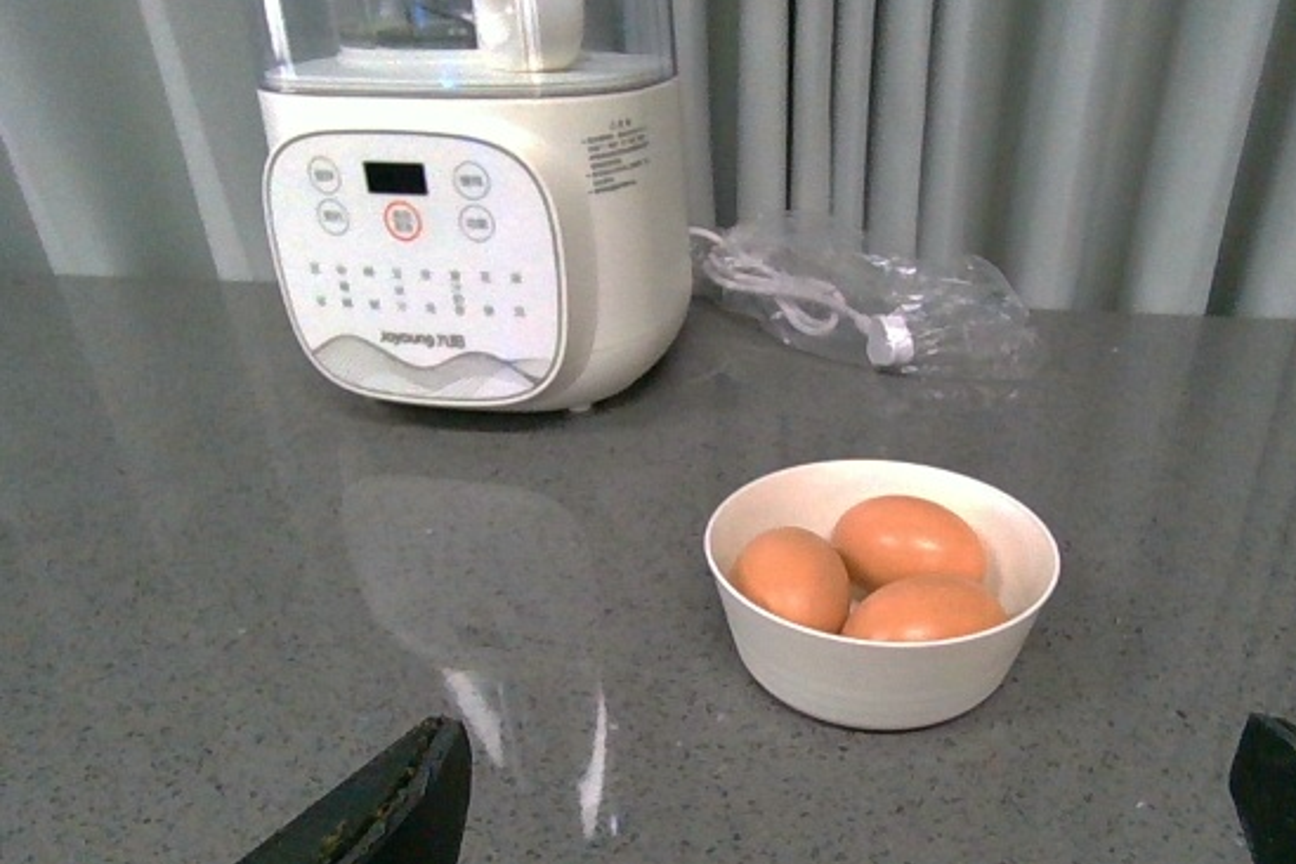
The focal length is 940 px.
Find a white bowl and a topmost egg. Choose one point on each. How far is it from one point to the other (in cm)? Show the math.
White bowl: pixel (867, 685), depth ≈ 28.2 cm
Topmost egg: pixel (888, 539), depth ≈ 33.2 cm
Offset in the image plane ≈ 4.6 cm
Depth offset = 33.2 - 28.2 = 5.0 cm
Distance = √(offset in the image plane² + depth offset²) = √(4.6² + 5.0²) = 6.8 cm
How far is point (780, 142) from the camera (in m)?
0.658
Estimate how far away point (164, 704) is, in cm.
31.1
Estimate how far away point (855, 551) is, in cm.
33.7
